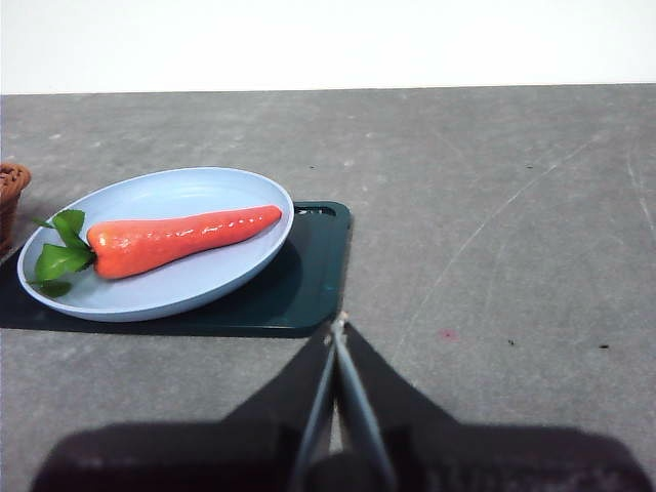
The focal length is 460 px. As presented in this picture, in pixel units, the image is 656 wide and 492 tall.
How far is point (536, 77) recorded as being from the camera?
686mm

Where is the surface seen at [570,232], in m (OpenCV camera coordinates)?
(0.187, -0.010, 0.372)

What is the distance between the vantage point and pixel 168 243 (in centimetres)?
33.5

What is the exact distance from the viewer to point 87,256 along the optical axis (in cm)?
31.7

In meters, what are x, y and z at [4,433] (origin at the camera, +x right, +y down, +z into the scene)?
(-0.180, 0.103, 0.250)

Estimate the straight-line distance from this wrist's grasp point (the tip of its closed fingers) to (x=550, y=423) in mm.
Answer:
167

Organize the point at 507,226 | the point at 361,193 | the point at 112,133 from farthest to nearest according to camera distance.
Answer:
1. the point at 112,133
2. the point at 361,193
3. the point at 507,226

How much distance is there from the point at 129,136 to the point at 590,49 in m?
0.646

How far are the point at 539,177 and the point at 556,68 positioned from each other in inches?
12.66

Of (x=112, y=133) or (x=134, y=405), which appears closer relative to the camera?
(x=134, y=405)

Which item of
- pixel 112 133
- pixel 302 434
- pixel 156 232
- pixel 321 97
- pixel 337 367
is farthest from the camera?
pixel 321 97

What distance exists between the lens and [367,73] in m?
0.716

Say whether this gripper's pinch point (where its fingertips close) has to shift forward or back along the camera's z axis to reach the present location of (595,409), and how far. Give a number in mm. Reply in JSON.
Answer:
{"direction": "forward", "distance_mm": 117}

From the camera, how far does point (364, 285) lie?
33.3 centimetres

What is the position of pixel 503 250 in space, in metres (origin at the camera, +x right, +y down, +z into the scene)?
(0.129, 0.005, 0.357)

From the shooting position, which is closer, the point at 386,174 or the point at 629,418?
the point at 629,418

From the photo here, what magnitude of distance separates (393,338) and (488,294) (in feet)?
0.256

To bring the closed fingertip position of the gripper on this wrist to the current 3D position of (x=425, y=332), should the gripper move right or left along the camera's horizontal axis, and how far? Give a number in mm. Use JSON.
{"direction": "right", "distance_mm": 56}

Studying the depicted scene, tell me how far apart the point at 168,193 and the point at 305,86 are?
391 millimetres

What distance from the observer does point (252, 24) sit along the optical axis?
70.0 centimetres

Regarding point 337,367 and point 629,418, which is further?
point 629,418

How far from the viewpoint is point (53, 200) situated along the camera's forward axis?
47.3 centimetres

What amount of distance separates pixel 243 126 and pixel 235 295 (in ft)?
1.166

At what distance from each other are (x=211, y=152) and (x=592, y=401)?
463mm

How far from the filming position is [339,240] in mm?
370

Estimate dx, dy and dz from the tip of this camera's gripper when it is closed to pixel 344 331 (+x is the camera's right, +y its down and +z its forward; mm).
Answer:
(1, -7, -3)

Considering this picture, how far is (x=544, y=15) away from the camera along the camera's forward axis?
641 millimetres
